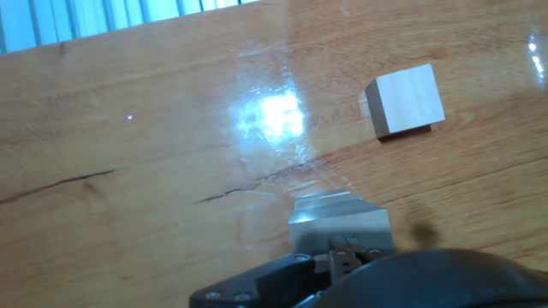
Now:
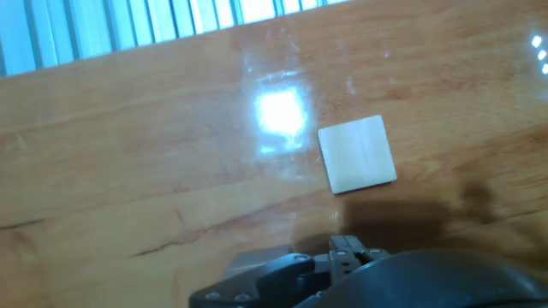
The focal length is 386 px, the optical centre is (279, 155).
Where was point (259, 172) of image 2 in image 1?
[314, 124]
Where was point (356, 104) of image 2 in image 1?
[400, 63]
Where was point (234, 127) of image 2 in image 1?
[291, 84]
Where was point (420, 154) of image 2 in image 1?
[456, 106]
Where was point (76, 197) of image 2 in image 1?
[145, 148]
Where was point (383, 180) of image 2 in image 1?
[434, 121]
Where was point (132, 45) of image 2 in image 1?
[198, 10]
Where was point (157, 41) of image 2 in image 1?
[221, 7]
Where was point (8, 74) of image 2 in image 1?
[82, 36]
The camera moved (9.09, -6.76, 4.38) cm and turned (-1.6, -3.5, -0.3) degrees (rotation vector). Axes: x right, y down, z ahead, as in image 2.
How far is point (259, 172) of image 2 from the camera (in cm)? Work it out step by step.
In image 1: (314, 124)
Lens distortion: small
With the camera's turn undone = (314, 124) rotated by (1.6, 3.5, 0.3) degrees = (338, 113)
Shift in x = 338 - 259 = 79 px
Pixels from centre = 338 - 279 = 59 px
Depth = (focal length * move right - pixels from centre * move ahead) / shift = (386 * 9.09 - 59 * 4.38) / 79 = (3508.74 - 258.42) / 79 = 3250.32 / 79 = 41.1 cm
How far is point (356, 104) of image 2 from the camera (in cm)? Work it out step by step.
In image 1: (400, 63)
Lens distortion: small
With the camera's turn undone = (400, 63) rotated by (1.6, 3.5, 0.3) degrees = (428, 50)
Shift in x = 428 - 356 = 72 px
Pixels from centre = 428 - 279 = 149 px
Depth = (focal length * move right - pixels from centre * move ahead) / shift = (386 * 9.09 - 149 * 4.38) / 72 = (3508.74 - 652.62) / 72 = 2856.12 / 72 = 39.7 cm
